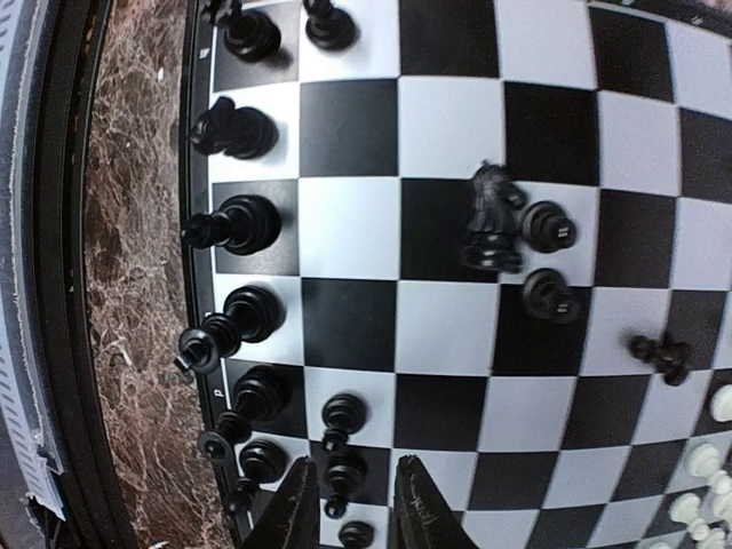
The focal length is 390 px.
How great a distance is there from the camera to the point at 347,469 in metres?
0.14

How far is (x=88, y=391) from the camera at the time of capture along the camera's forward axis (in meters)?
0.18

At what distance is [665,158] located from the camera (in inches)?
3.84

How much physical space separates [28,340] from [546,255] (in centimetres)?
27.2

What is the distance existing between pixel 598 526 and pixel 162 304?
220 mm

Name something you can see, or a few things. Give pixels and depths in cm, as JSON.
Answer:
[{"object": "black pawn", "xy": [343, 471], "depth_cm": 13.4}, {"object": "black knight", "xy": [492, 217], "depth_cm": 10.3}]

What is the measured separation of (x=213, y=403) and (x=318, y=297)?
6.5 cm

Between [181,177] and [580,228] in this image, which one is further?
[181,177]

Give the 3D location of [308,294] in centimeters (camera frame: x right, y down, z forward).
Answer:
(-1.5, 0.6, 12.7)

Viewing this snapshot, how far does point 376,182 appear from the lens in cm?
11.6

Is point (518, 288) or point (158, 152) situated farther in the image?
point (158, 152)

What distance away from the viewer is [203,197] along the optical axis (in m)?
0.13

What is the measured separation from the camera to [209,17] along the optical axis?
0.09 m

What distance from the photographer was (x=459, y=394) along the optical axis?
125mm

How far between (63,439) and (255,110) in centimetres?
24.5

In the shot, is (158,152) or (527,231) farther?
(158,152)

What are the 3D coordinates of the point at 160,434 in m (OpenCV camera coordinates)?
(-0.101, 0.082, 0.175)

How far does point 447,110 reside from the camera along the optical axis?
0.11 metres
